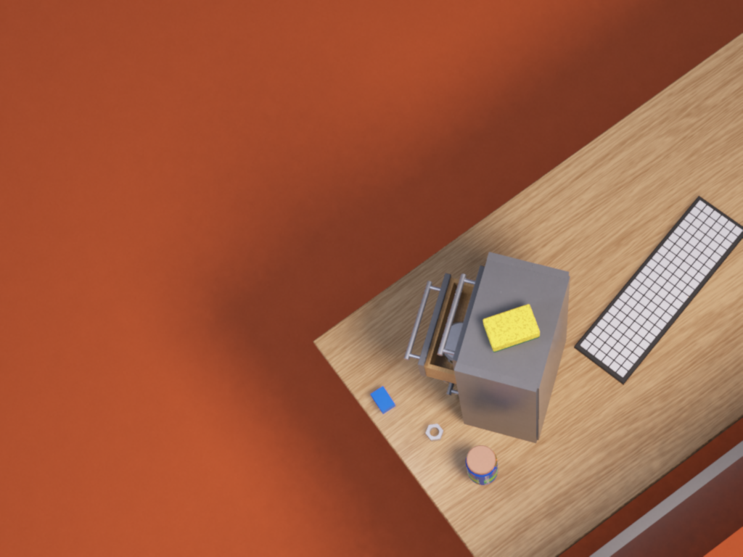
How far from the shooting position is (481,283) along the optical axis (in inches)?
118.07

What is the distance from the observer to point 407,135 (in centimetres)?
449.3

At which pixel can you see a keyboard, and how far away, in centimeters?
(660, 290), 337.5 centimeters

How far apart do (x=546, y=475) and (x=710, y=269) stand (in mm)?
564

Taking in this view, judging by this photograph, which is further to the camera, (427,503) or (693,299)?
(427,503)

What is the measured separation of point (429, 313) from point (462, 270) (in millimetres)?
119

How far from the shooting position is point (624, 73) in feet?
14.727

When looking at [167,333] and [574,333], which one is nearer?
[574,333]

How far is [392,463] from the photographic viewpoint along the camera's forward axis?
165.03 inches

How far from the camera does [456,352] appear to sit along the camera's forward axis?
2979mm

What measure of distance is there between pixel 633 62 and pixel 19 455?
2.014m

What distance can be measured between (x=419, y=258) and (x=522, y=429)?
120.6 cm

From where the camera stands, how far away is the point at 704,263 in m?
3.388

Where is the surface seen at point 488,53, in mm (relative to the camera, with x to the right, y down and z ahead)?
(334, -642, 4551)

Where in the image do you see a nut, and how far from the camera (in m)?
[431,428], 3.333 m

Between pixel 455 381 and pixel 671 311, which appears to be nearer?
pixel 455 381

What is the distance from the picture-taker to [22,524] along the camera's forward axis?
13.899 ft

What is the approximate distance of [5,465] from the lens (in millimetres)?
4294

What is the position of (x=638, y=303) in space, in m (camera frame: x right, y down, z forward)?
(0.564, 0.053, 3.371)
